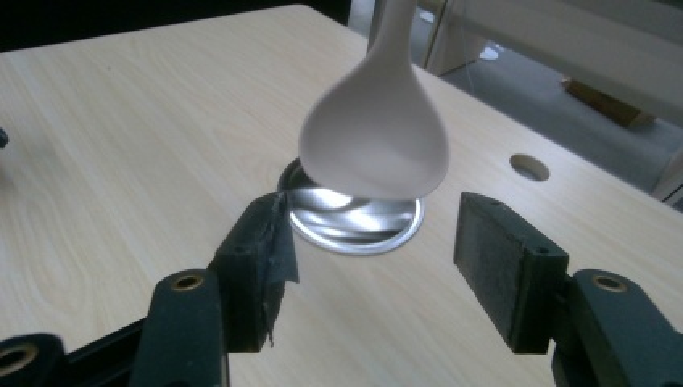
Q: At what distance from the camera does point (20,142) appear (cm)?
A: ~34.2 centimetres.
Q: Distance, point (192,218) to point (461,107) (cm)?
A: ~37.9 centimetres.
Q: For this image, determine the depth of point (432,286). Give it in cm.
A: ~28.8 centimetres.
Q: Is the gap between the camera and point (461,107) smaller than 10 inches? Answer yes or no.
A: No.
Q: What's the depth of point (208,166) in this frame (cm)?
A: ~34.9 centimetres.
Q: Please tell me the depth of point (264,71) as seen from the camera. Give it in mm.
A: ~487 millimetres.
